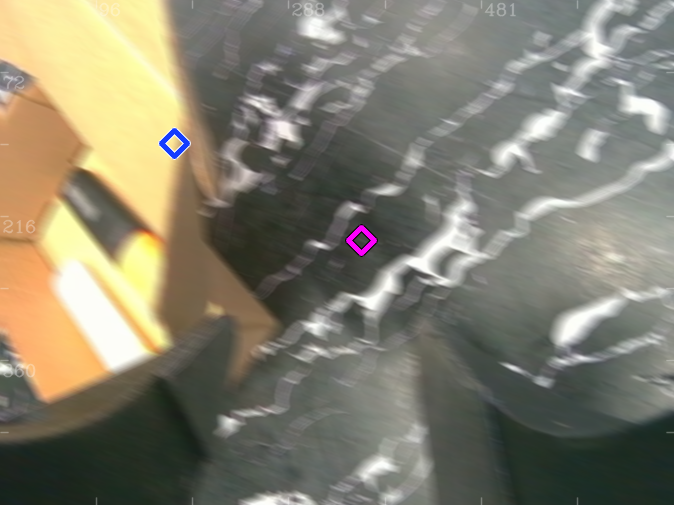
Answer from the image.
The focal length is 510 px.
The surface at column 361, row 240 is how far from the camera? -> 224 mm or so.
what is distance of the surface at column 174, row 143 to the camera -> The camera is 152 mm from the surface at column 174, row 143.
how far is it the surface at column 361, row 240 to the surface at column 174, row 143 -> Just about 97 mm.
